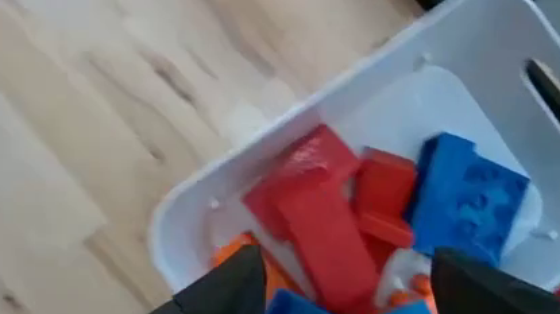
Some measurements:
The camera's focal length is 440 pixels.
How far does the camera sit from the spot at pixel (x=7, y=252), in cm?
~26.0 centimetres.

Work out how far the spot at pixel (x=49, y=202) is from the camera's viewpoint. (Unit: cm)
~26.3 centimetres.

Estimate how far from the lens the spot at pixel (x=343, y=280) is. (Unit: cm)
~19.8 centimetres.

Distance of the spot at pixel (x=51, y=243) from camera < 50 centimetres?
Yes.

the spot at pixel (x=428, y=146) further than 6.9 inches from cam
Yes.

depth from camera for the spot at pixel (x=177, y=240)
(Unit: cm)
~19.9 centimetres.

